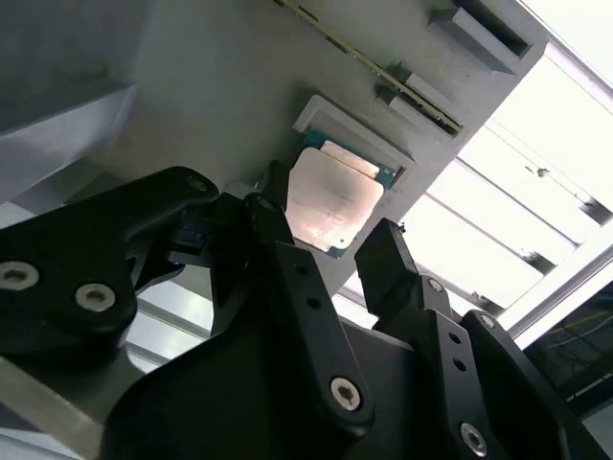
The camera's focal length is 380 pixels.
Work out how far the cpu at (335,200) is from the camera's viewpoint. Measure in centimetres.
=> 17.8 centimetres.
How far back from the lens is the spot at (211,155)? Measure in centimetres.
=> 18.3 centimetres.
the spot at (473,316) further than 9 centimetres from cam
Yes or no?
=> Yes.
